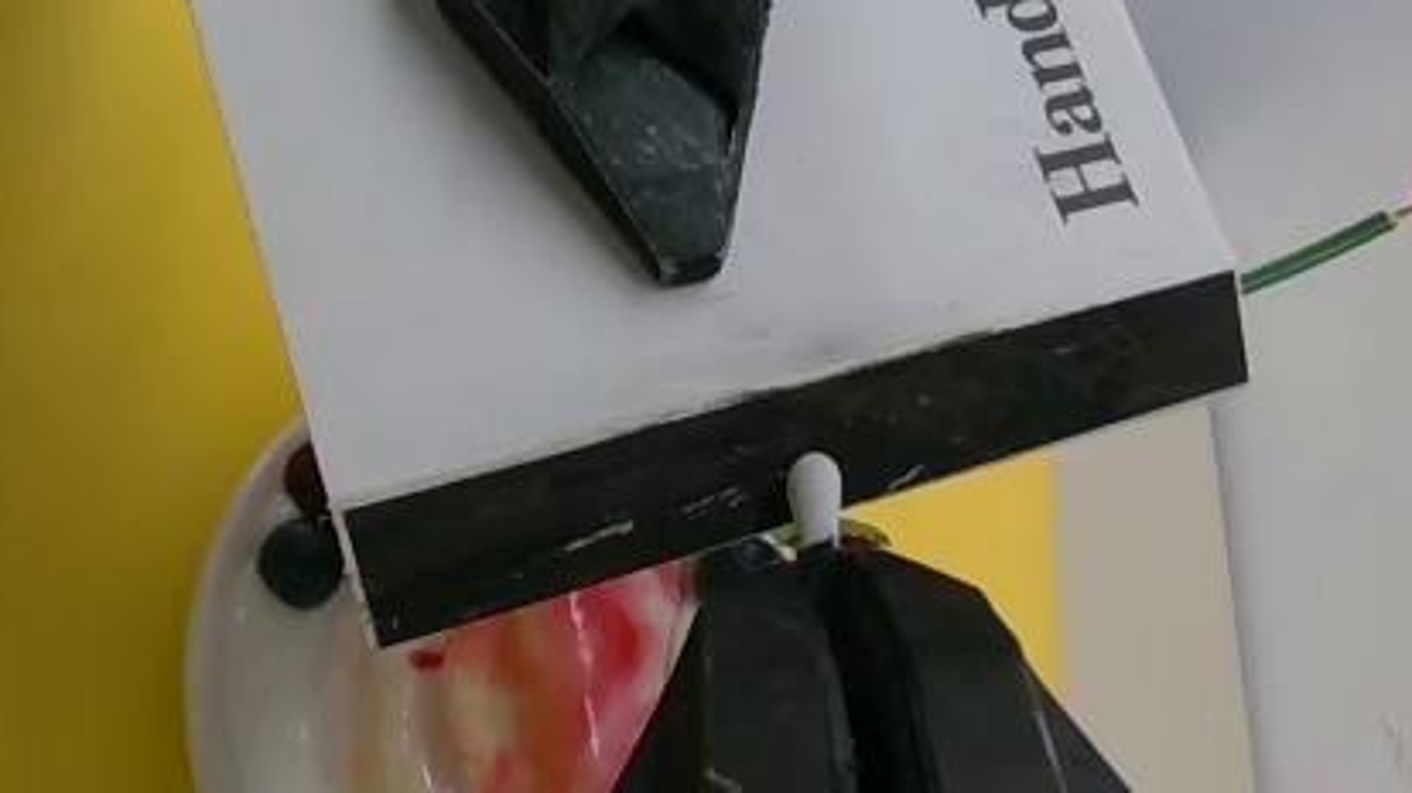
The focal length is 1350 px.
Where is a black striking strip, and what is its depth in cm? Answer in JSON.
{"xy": [476, 548], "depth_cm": 10.8}
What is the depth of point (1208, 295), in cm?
12.6
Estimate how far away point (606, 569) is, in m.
0.112
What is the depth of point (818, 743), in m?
0.072
